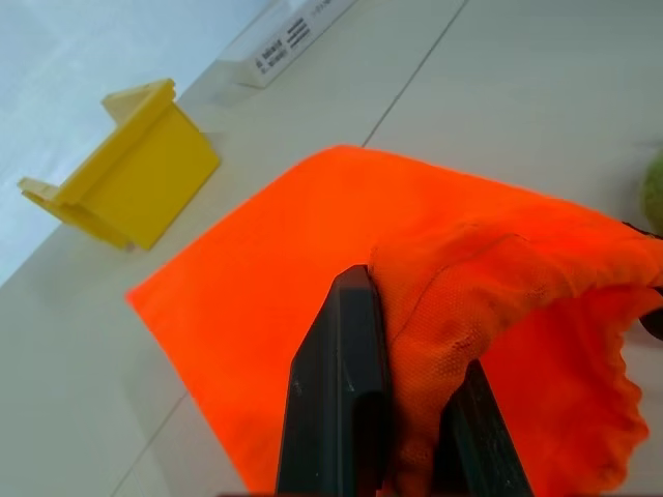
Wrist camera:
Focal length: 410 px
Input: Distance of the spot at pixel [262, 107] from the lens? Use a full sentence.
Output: The distance from the camera to the spot at pixel [262, 107] is 39.1 cm.
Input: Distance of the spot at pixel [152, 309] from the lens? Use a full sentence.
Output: The distance from the camera to the spot at pixel [152, 309] is 19.3 cm.
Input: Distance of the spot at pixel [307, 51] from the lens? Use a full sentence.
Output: The distance from the camera to the spot at pixel [307, 51] is 42.1 cm.
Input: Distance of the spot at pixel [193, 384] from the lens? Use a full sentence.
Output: The distance from the camera to the spot at pixel [193, 384] is 15.2 cm.
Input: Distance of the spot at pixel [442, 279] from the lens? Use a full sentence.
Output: The distance from the camera to the spot at pixel [442, 279] is 6.6 cm.
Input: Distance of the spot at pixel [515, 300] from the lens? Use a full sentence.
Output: The distance from the camera to the spot at pixel [515, 300] is 6.4 cm.
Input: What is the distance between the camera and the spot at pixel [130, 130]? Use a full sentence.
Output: The estimated depth of the spot at pixel [130, 130] from the camera is 30.5 cm.
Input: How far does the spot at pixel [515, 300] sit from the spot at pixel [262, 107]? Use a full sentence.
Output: The real-world distance between the spot at pixel [262, 107] and the spot at pixel [515, 300] is approximately 37.0 cm.
